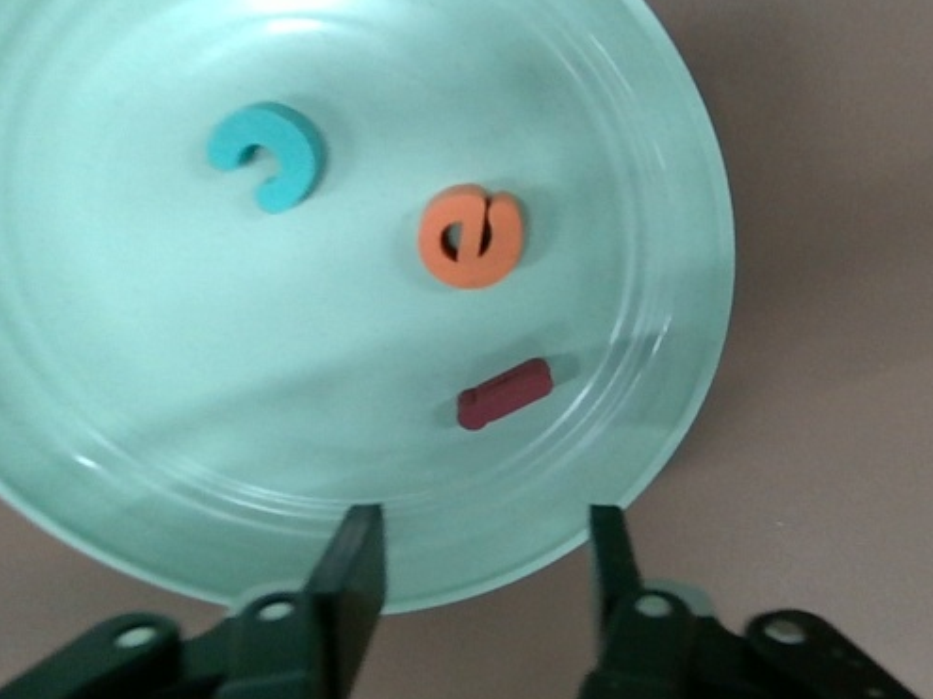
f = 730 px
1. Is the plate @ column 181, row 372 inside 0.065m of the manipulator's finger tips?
No
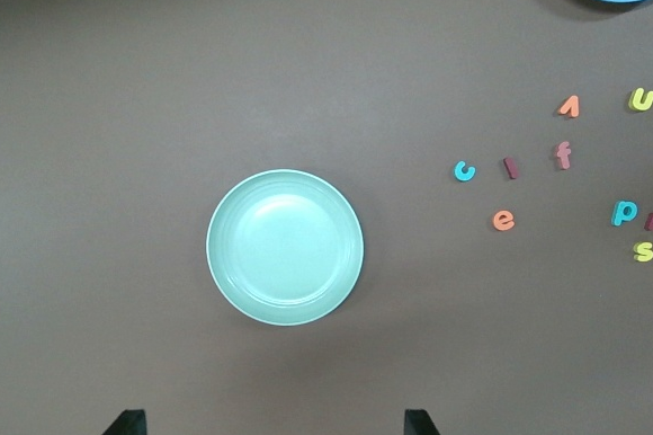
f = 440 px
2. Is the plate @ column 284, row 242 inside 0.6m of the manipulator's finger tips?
Yes
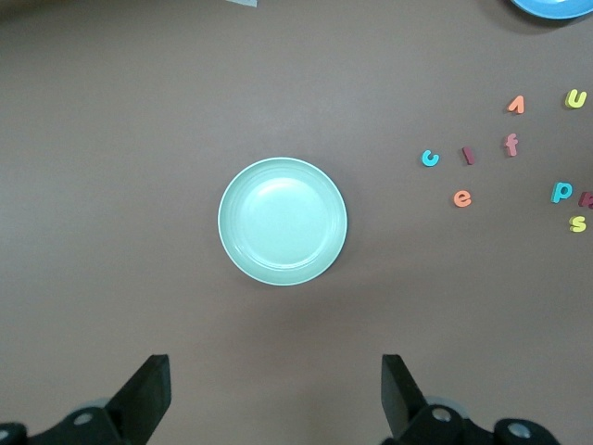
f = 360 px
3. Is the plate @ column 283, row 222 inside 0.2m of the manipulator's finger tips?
No
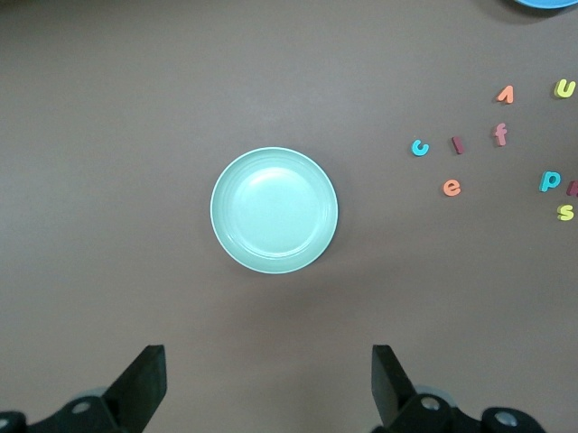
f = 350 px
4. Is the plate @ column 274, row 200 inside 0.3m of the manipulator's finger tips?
No
